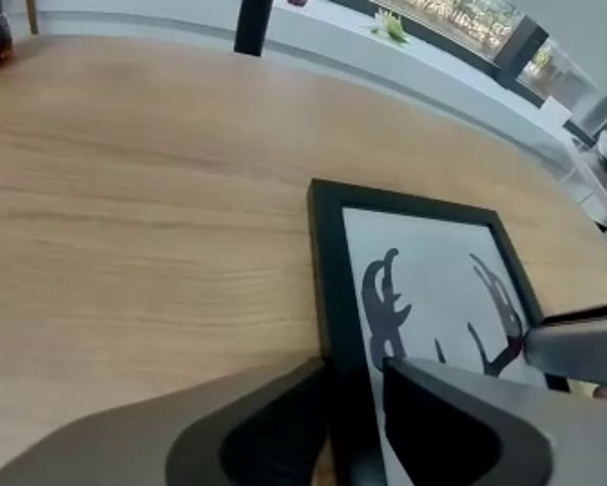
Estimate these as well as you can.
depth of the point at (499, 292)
144 mm
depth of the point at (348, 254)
132 mm
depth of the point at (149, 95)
177 mm
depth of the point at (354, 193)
154 mm
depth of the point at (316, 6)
659 mm
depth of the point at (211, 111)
182 mm
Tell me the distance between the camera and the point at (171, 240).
126 mm
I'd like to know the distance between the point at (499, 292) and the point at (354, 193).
113 mm
